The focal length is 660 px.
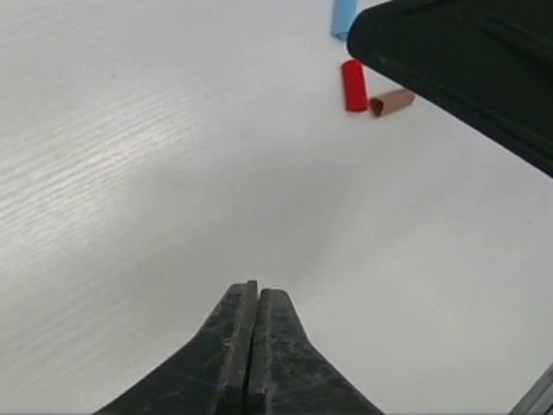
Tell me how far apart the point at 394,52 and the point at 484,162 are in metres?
0.298

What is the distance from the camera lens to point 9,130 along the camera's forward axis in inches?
11.32

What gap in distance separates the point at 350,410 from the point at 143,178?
25.1 cm

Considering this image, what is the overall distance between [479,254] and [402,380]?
108mm

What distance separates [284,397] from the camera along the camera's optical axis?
0.083 m

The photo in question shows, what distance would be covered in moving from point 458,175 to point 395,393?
5.98 inches

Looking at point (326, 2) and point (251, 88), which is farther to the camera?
point (326, 2)

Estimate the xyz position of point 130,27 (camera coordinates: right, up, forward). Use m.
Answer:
(-0.072, 0.089, 0.329)

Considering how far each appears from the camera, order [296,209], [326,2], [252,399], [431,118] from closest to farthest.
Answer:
[252,399], [296,209], [326,2], [431,118]

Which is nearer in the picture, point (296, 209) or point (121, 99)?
point (121, 99)

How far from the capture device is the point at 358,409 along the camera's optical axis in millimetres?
79

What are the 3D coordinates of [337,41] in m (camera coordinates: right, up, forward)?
(0.037, 0.101, 0.402)

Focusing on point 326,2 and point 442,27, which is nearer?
point 442,27

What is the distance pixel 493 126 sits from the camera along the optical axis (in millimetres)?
168

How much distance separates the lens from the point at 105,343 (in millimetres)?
289

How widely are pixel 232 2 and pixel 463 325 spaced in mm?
237

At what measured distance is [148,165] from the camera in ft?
1.046

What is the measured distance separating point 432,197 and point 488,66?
25.8 centimetres

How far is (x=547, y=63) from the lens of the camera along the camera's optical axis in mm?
158

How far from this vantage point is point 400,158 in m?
0.409

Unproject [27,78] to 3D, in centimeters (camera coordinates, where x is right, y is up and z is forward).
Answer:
(-11.1, 5.8, 29.6)

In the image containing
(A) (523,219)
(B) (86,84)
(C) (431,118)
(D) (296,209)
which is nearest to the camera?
(B) (86,84)

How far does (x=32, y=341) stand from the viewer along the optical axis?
0.899 ft
